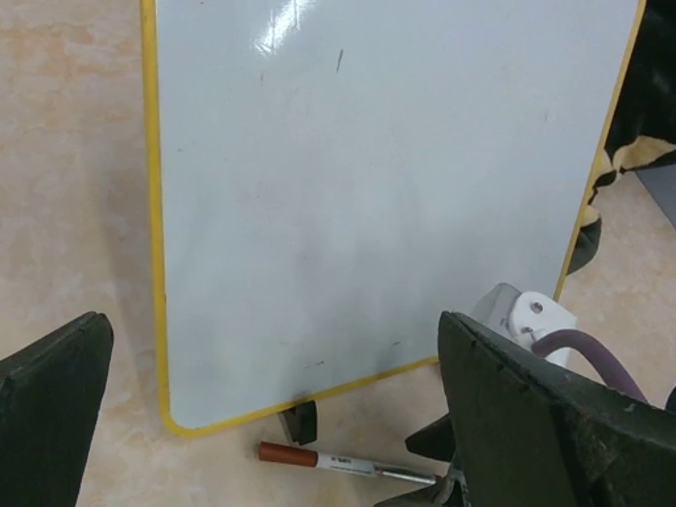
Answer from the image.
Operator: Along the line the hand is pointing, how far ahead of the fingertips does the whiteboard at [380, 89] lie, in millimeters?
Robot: Looks like 191mm.
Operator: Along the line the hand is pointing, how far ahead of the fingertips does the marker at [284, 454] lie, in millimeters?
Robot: Looks like 62mm.
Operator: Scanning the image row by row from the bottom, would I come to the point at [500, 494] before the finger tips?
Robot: Yes.
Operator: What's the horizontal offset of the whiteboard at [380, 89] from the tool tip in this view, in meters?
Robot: From here, 0.060m right.
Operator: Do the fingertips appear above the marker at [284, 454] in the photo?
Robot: Yes.
